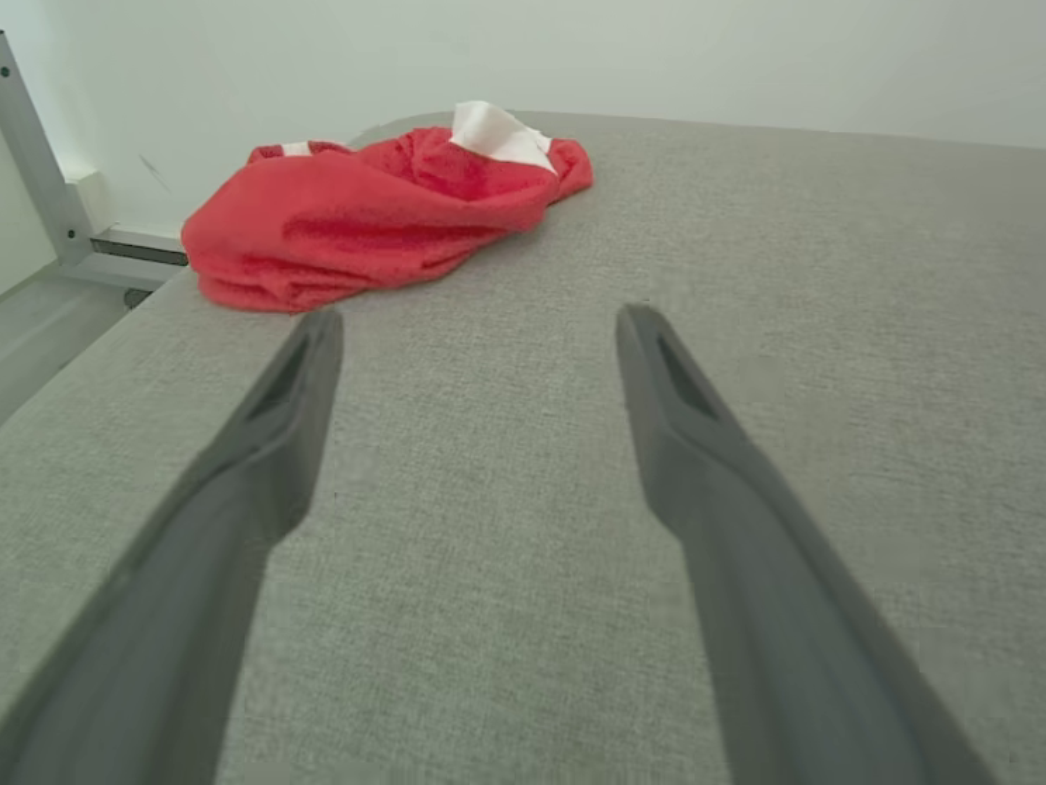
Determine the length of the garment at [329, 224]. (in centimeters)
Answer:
roughly 22.6 cm
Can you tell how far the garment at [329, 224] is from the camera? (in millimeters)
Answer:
roughly 309 mm
